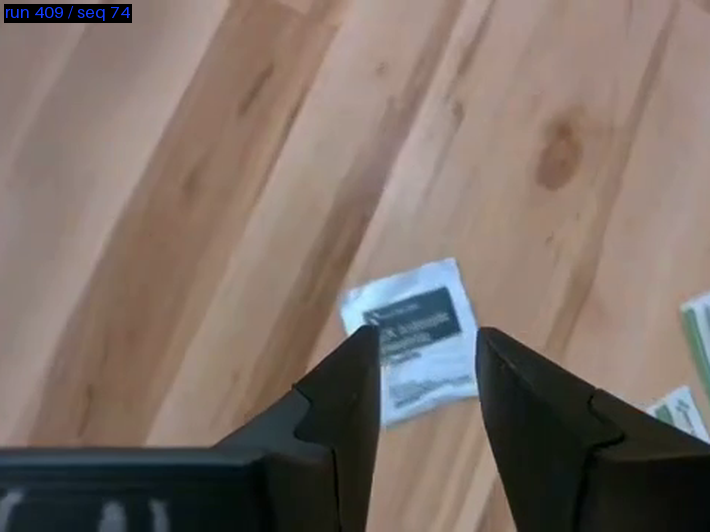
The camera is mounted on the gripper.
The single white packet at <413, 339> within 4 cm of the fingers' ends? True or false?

false

